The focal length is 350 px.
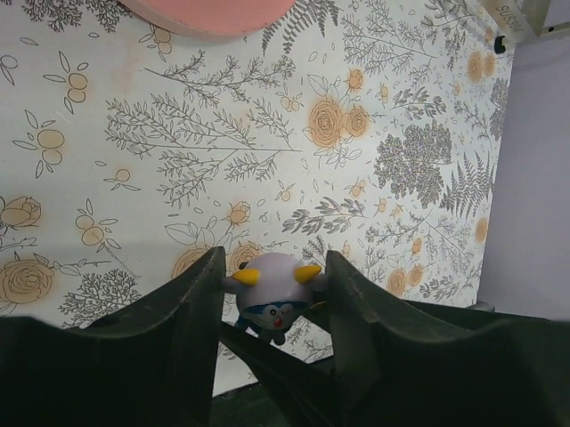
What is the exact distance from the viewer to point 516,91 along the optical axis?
0.552 metres

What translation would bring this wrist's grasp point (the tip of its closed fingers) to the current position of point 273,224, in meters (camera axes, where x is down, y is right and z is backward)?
(-0.011, -0.002, -0.148)

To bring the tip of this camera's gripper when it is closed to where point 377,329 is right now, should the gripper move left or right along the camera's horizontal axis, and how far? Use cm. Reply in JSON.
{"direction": "right", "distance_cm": 2.1}

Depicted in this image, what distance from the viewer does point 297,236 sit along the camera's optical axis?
12.36 inches

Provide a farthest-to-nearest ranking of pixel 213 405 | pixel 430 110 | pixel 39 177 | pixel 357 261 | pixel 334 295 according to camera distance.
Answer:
pixel 430 110 > pixel 357 261 > pixel 213 405 > pixel 39 177 > pixel 334 295

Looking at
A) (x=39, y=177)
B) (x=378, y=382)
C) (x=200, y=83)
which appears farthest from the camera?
(x=200, y=83)

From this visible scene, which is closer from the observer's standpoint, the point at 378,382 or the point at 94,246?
the point at 378,382

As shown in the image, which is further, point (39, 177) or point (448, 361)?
point (39, 177)

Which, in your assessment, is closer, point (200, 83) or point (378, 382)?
point (378, 382)

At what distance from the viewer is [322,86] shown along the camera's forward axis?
0.306 meters

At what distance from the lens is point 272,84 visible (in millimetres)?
276

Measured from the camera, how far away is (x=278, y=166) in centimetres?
29.1

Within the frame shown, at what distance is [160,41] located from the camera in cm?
22.1

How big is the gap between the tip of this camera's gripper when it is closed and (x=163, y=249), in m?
0.123

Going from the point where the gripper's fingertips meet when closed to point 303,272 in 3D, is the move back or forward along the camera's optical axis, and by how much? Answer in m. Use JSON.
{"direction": "back", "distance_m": 0.026}

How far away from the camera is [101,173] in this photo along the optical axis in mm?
213

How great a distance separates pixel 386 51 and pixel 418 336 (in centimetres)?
35.5

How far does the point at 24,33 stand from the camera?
181 millimetres

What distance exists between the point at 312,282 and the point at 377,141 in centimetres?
27.1

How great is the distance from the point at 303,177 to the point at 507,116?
1.483 feet

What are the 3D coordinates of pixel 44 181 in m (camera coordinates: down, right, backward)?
(-0.020, -0.132, -0.196)

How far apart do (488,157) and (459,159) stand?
0.088 meters

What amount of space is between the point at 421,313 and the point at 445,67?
42.3 centimetres

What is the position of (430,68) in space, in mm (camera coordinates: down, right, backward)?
(-170, 175, -396)

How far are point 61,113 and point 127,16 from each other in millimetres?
71

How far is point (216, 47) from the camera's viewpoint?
244mm

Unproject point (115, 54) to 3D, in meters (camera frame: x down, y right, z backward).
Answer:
(-0.097, -0.098, -0.208)
